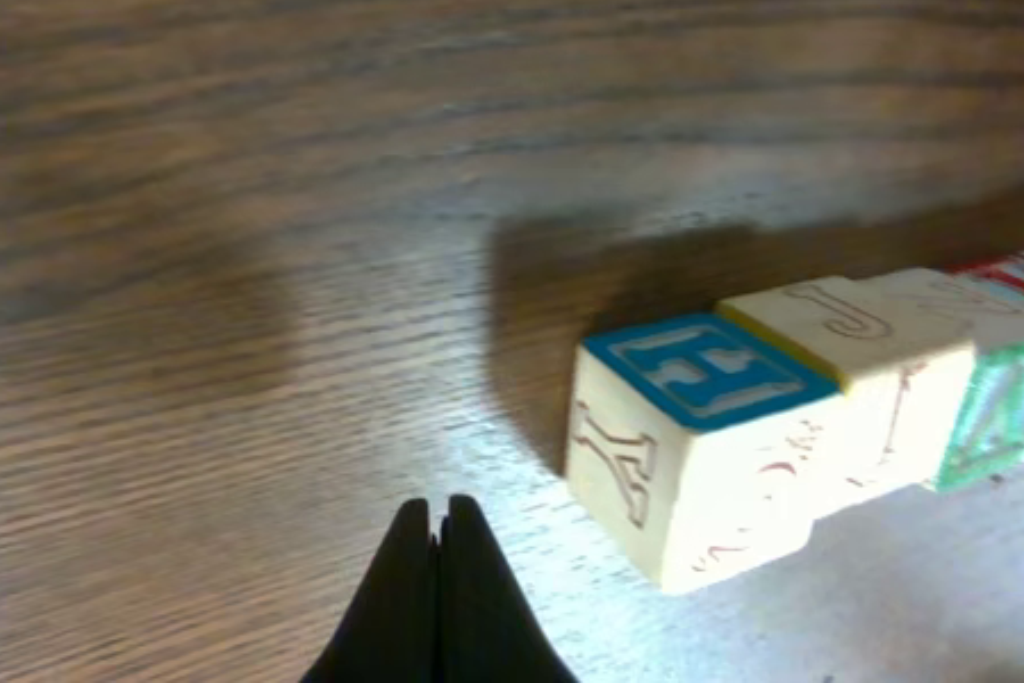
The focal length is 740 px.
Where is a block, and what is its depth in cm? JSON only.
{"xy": [699, 410], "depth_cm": 10.9}
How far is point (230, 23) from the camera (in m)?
0.087
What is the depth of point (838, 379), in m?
0.116
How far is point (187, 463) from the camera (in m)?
0.105
